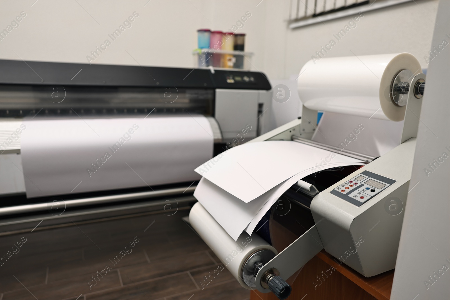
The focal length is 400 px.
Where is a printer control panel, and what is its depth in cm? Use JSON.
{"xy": [362, 187], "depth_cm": 92.8}
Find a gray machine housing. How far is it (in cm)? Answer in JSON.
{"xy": [351, 217], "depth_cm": 85.2}
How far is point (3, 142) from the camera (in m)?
1.42
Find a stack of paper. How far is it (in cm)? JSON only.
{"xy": [257, 180], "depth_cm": 105.7}
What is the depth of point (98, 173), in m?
1.55
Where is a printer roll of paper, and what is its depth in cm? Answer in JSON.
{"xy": [354, 84], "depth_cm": 113.7}
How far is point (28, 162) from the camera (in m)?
1.44
